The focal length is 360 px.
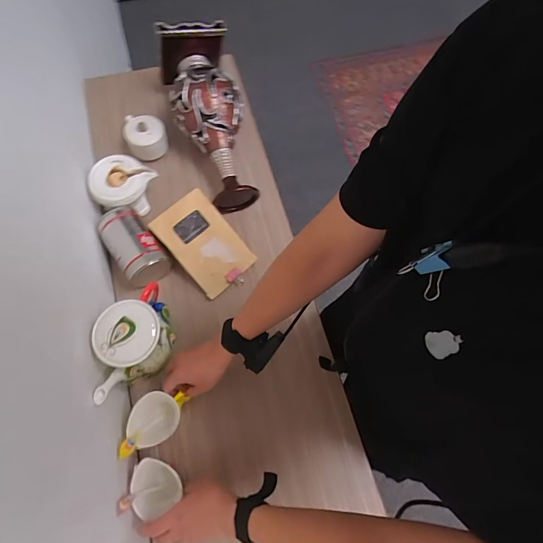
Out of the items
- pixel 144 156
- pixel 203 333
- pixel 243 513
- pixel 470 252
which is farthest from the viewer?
pixel 144 156

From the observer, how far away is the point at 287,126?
167.3cm

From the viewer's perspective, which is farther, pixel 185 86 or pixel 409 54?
pixel 409 54

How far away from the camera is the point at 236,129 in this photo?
78.3 cm

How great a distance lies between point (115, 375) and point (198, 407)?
7.11 inches

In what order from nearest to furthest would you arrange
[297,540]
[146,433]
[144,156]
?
[297,540] → [146,433] → [144,156]

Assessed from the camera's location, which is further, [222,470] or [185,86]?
[185,86]

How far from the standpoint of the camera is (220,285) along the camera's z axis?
2.438 ft

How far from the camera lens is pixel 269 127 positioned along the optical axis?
1656 millimetres

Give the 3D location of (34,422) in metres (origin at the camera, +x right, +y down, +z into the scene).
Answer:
(-0.470, 0.300, 0.716)

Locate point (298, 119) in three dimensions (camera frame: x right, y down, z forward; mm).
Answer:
(128, -716, 1692)

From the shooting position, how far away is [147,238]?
2.315 ft

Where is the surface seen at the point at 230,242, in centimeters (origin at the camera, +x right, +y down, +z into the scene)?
(-8.6, -6.1, 75.6)

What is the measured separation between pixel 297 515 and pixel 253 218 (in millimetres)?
659

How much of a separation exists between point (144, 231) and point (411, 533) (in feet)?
2.067

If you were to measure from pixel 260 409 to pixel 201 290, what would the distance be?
0.853 ft

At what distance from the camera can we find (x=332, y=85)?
1776mm

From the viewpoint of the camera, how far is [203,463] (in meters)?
0.636

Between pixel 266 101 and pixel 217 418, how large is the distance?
1.459 metres

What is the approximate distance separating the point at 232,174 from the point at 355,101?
125.3cm

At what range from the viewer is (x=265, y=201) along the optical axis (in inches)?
35.97

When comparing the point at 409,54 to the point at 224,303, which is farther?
the point at 409,54

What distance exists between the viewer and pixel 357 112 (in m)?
1.723
